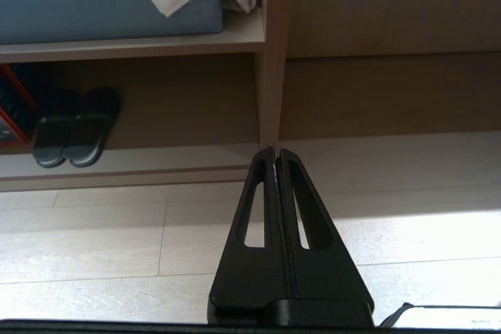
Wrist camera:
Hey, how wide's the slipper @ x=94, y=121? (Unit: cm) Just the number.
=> 10.3
